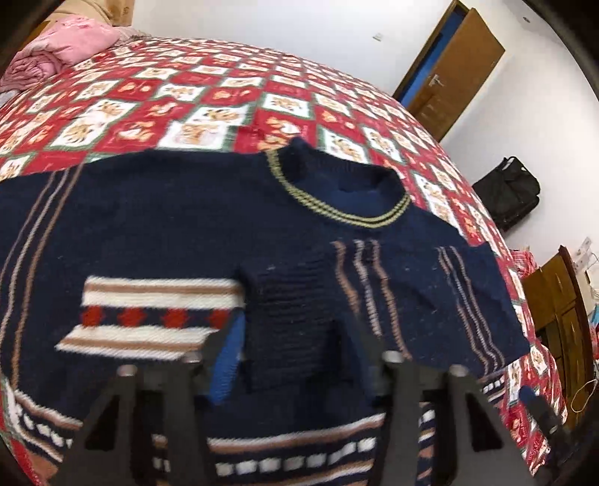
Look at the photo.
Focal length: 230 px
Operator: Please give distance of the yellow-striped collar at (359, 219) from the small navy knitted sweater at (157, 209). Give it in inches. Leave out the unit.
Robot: 6.4
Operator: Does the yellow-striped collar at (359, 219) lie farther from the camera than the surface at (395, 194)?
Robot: No.
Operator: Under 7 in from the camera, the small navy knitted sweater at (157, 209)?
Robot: Yes.
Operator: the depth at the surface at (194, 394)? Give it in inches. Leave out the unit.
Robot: 2.3
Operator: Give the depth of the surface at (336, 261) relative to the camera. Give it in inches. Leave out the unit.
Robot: 6.3
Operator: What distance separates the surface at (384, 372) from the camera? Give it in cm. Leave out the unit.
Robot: 7.0
